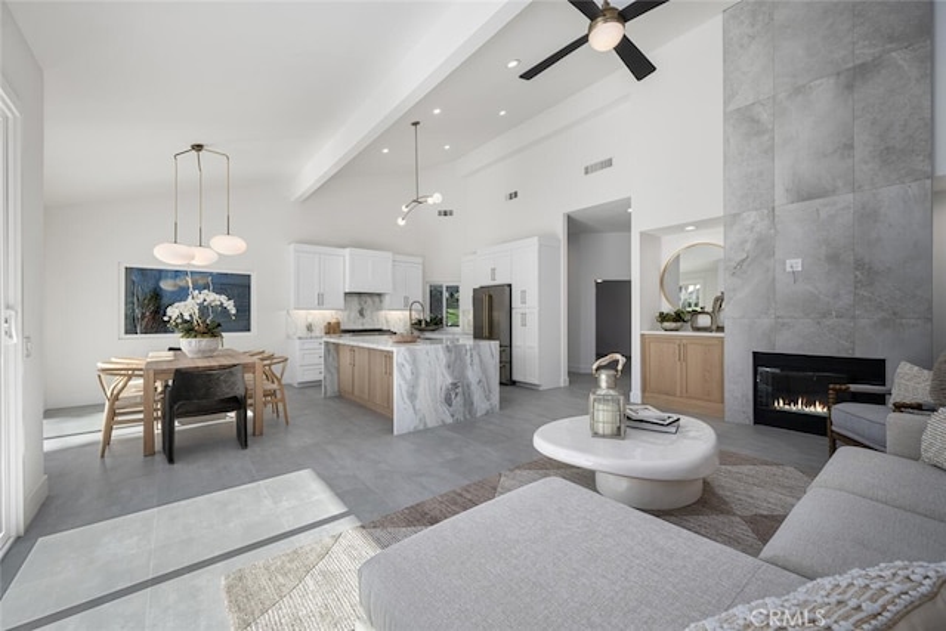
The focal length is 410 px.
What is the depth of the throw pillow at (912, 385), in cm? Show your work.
Edge pixels: (891, 383), (931, 383)
Actual span ≈ 25.9 cm
Span in pixels = 931 − 891 = 40 px
Depth = focal length × actual span / span in pixels = 410 × 25.9 / 40 = 265.5 cm
